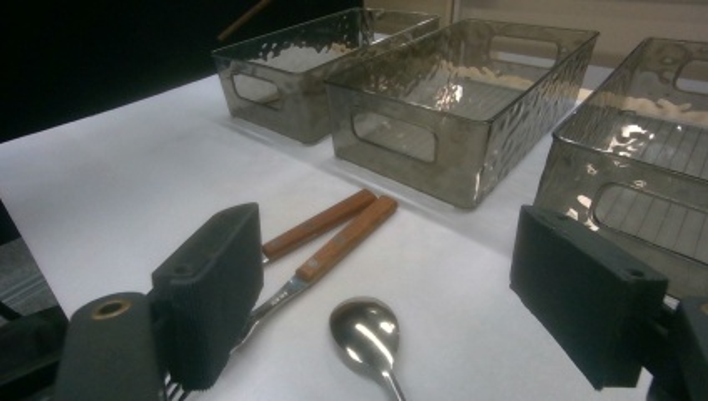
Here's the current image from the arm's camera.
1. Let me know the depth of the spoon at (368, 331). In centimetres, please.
Around 20.1 cm.
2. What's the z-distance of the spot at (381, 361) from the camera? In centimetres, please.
19.0 cm, roughly.
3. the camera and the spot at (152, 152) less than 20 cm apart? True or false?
false
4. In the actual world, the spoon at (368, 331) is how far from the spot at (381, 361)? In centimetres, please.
My estimate is 1.8 cm.
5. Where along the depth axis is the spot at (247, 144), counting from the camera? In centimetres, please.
The depth is 39.5 cm.
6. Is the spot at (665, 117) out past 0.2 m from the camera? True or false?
true
